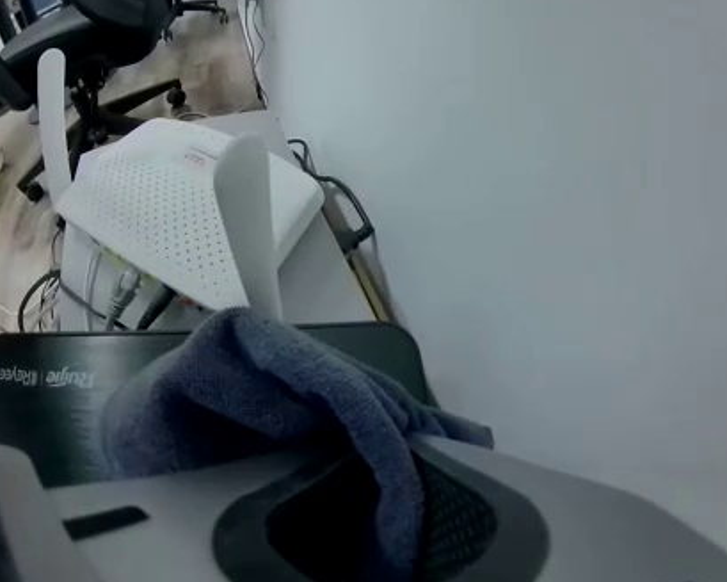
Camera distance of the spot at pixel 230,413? Around 0.081 metres.
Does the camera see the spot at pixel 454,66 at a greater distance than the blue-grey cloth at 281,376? Yes.
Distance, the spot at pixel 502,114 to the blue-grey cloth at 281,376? Around 0.139 metres.
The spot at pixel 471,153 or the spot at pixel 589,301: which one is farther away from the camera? The spot at pixel 471,153.
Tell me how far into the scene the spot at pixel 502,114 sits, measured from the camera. Around 0.100 metres.
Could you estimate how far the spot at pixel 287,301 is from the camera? Around 0.181 metres.
